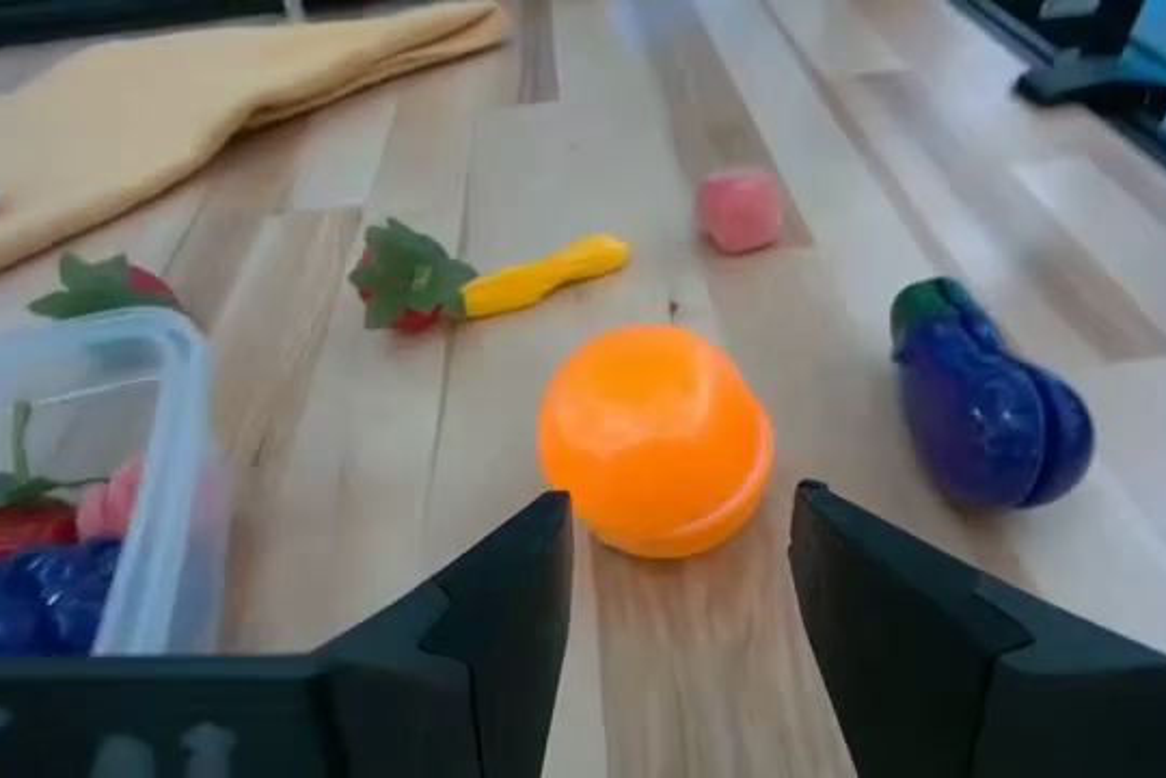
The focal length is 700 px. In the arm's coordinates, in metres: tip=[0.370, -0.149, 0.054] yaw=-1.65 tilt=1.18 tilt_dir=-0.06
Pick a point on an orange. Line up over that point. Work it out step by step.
Orange: pixel (655, 428)
Where the gripper would land: (675, 689)
Gap right in the picture ~ -0.002 m
Gap up in the picture ~ 0.033 m
Picture right, in the arm's axes = (cos(yaw), sin(yaw)) = (cos(-1.65), sin(-1.65)) = (-0.079, -0.997)
Picture up, in the arm's axes = (-sin(yaw), cos(yaw)) = (0.997, -0.079)
Move = gap right * picture right + gap up * picture up = -0.002 * (-0.079, -0.997) + 0.033 * (0.997, -0.079) = (0.033, -0.001) m
Goal = tip + move = (0.370, -0.149) + (0.033, -0.001) = (0.403, -0.150) m
Distance to move = sqrt(0.033**2 + (-0.001)**2) = 0.033 m
Already lined up (within 0.02 m)? 0.033 >= 0.02, so no
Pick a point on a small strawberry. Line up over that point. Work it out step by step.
Small strawberry: pixel (411, 279)
Where the gripper would land: (675, 689)
Gap right in the picture ~ -0.076 m
Gap up in the picture ~ 0.122 m
Picture right, in the arm's axes = (cos(yaw), sin(yaw)) = (cos(-1.65), sin(-1.65)) = (-0.079, -0.997)
Picture up, in the arm's axes = (-sin(yaw), cos(yaw)) = (0.997, -0.079)
Move = gap right * picture right + gap up * picture up = -0.076 * (-0.079, -0.997) + 0.122 * (0.997, -0.079) = (0.128, 0.066) m
Goal = tip + move = (0.370, -0.149) + (0.128, 0.066) = (0.498, -0.083) m
Distance to move = sqrt(0.128**2 + 0.066**2) = 0.144 m
Already lined up (within 0.02 m)? 0.144 >= 0.02, so no
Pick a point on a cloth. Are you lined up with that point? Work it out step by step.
Cloth: pixel (83, 141)
Where the gripper would land: (675, 689)
Gap right in the picture ~ -0.281 m
Gap up in the picture ~ 0.278 m
Picture right, in the arm's axes = (cos(yaw), sin(yaw)) = (cos(-1.65), sin(-1.65)) = (-0.079, -0.997)
Picture up, in the arm's axes = (-sin(yaw), cos(yaw)) = (0.997, -0.079)
Move = gap right * picture right + gap up * picture up = -0.281 * (-0.079, -0.997) + 0.278 * (0.997, -0.079) = (0.299, 0.258) m
Goal = tip + move = (0.370, -0.149) + (0.299, 0.258) = (0.669, 0.109) m
Distance to move = sqrt(0.299**2 + 0.258**2) = 0.395 m
Lined up (within 0.02 m)? 0.395 >= 0.02, so no
